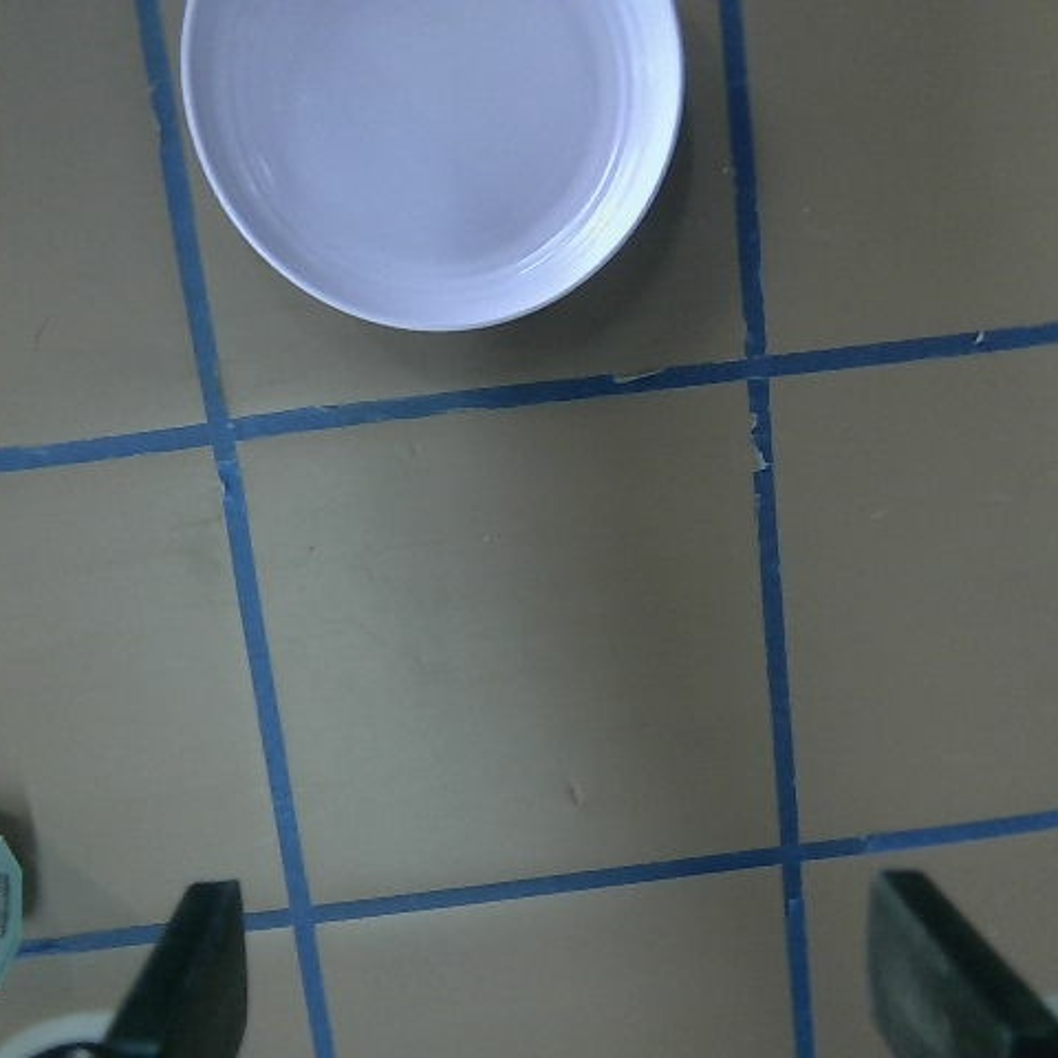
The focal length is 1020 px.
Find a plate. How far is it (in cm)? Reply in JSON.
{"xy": [437, 164], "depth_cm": 43.6}
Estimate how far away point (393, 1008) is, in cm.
51.3
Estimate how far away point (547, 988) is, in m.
0.515
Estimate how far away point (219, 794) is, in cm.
48.9
